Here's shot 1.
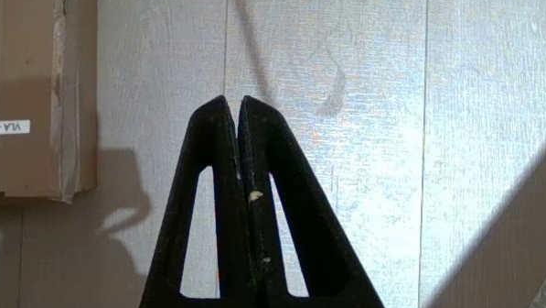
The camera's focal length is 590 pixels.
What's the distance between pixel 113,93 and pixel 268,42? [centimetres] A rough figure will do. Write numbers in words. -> seventeen centimetres
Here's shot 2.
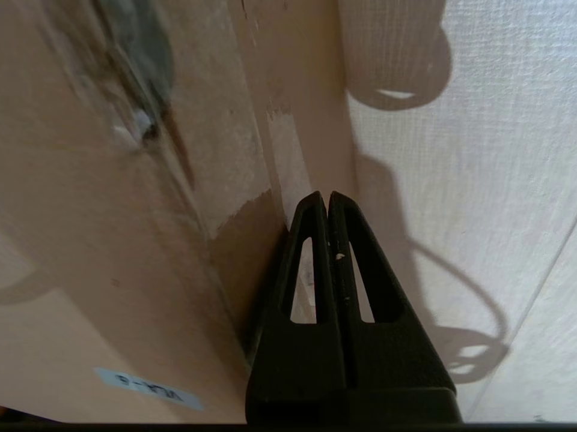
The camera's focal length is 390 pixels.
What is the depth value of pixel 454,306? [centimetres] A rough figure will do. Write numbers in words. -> thirty-two centimetres
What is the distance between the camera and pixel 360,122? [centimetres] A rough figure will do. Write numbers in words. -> twenty-three centimetres
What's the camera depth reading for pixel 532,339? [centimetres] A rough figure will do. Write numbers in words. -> thirty-two centimetres
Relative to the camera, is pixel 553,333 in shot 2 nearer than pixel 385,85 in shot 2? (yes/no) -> no
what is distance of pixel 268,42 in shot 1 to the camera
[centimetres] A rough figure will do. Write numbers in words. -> sixty-two centimetres
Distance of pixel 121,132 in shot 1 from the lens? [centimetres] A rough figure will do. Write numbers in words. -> sixty-one centimetres
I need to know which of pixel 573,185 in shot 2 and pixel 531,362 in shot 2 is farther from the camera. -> pixel 531,362 in shot 2
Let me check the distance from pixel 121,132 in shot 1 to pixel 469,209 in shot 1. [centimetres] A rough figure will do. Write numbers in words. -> thirty-seven centimetres
